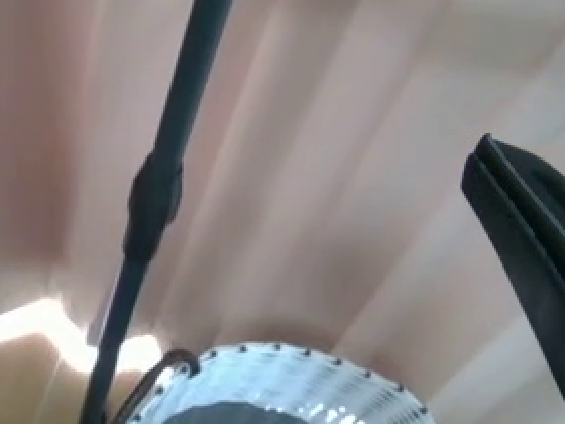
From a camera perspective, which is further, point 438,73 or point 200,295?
point 200,295

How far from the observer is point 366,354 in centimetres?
112.7

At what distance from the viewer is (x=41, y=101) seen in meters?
0.727

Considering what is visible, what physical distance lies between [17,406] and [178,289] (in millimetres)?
345

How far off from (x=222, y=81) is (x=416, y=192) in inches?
11.03

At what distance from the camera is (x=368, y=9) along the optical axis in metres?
0.627

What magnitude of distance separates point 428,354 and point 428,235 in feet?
0.992

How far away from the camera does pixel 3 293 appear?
107.3cm

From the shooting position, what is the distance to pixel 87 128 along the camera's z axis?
0.756 m

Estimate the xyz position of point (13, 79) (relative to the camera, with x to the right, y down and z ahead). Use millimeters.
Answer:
(-302, -148, 703)

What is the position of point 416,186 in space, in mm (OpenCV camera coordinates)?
(158, -30, 822)

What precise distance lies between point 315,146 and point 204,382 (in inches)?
12.19

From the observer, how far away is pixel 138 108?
0.732 meters

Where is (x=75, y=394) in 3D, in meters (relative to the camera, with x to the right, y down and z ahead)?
(-0.352, 0.313, 1.097)

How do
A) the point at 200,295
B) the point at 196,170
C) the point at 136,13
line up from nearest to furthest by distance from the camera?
the point at 136,13 < the point at 196,170 < the point at 200,295

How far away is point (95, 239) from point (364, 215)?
376mm

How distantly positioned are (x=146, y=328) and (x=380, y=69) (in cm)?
65.7

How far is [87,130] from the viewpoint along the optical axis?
29.88 inches

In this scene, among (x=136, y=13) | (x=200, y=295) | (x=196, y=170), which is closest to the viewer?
(x=136, y=13)

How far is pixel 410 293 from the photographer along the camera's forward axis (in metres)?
0.998

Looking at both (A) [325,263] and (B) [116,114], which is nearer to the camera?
(B) [116,114]

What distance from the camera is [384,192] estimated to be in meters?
0.830

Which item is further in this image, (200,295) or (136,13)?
(200,295)
